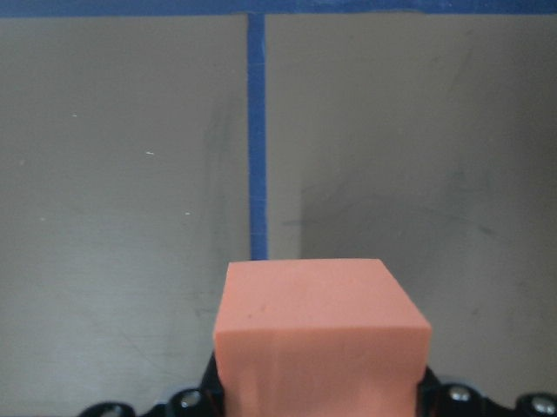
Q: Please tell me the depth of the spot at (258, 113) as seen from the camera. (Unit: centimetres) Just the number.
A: 22.4
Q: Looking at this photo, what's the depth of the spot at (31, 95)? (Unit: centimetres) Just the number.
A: 22.3
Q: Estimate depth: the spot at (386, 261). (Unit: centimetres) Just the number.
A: 23.2
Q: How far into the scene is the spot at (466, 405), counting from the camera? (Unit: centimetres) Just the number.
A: 10.4
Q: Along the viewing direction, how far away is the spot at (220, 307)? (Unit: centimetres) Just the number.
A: 12.2
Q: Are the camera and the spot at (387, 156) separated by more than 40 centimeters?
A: No
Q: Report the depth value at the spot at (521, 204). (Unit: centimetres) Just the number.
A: 22.9
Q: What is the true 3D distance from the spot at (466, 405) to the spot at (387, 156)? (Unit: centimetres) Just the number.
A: 14.7
